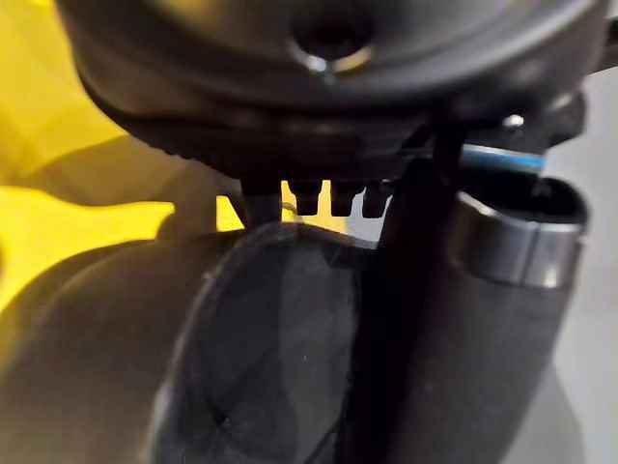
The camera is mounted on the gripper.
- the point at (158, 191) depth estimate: 106 mm
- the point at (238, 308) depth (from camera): 73 mm
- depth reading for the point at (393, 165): 71 mm
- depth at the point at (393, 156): 65 mm
